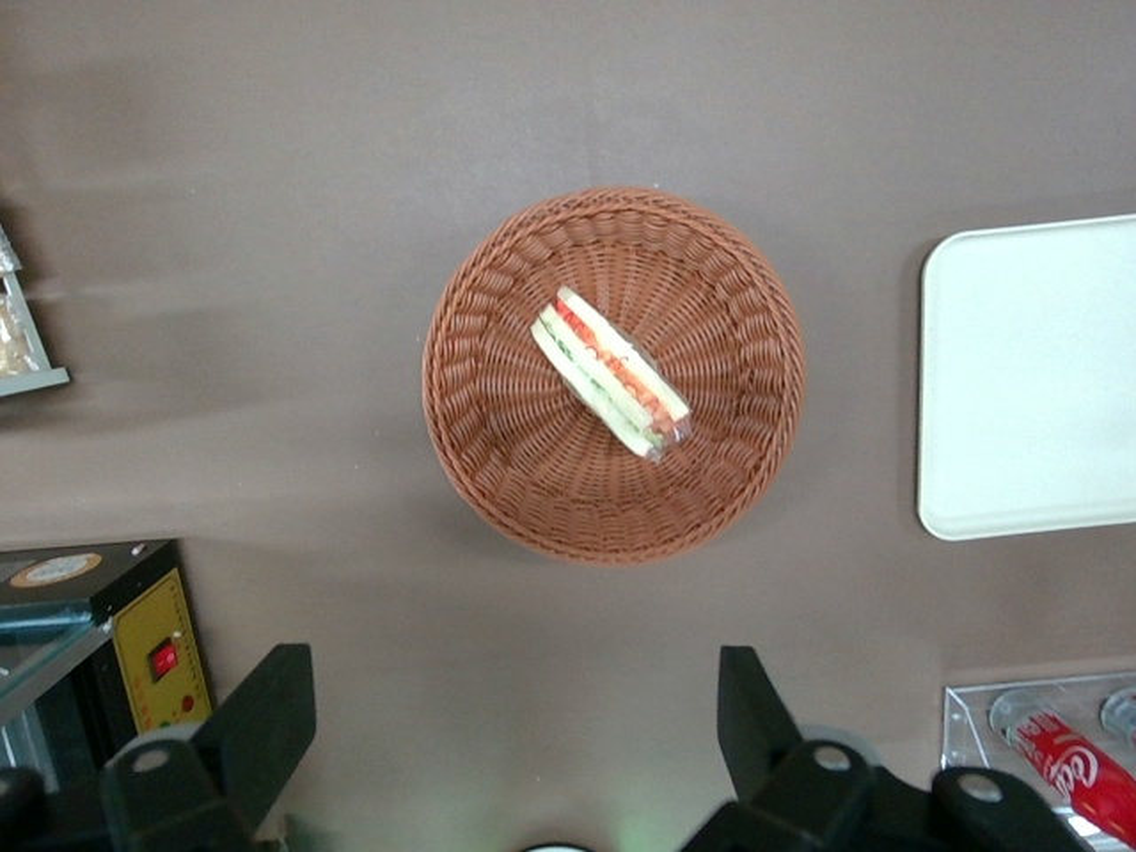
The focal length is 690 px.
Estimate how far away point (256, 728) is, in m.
0.121
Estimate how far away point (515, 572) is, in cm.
62.6
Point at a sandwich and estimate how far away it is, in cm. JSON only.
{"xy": [613, 373], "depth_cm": 48.8}
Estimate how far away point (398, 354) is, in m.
0.578
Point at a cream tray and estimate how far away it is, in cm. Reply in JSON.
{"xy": [1030, 373], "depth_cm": 58.4}
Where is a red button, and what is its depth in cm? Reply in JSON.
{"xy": [162, 655], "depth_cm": 57.5}
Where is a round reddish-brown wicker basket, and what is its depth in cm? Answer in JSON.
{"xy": [515, 462], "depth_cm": 59.0}
